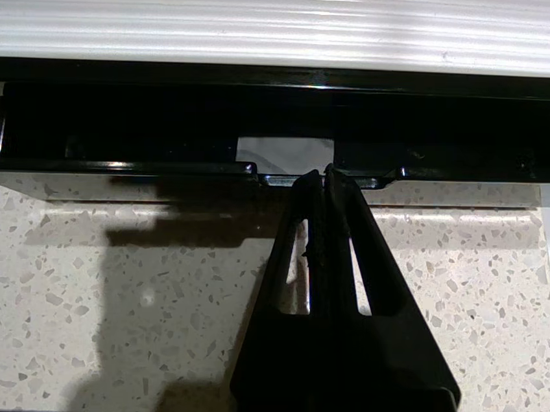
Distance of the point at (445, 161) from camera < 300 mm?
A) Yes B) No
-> A
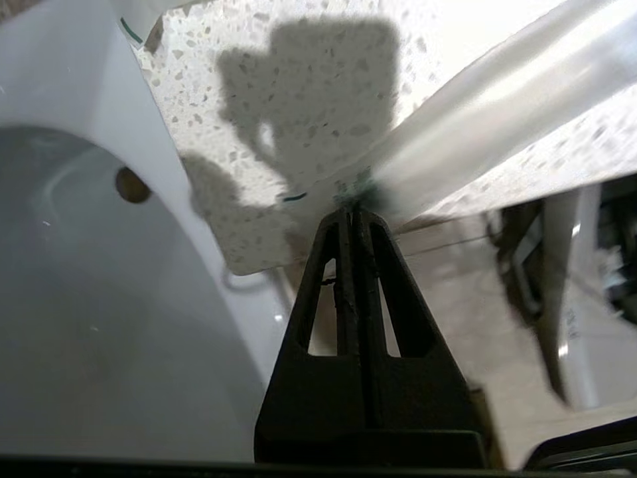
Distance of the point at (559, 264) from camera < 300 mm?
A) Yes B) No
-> B
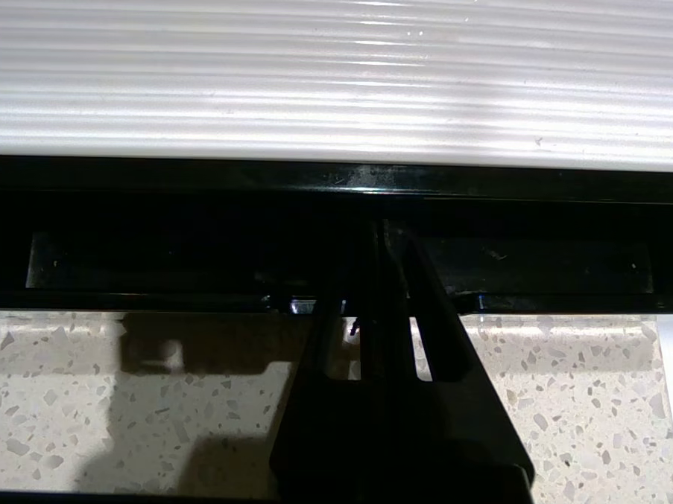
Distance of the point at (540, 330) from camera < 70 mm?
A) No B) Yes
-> A
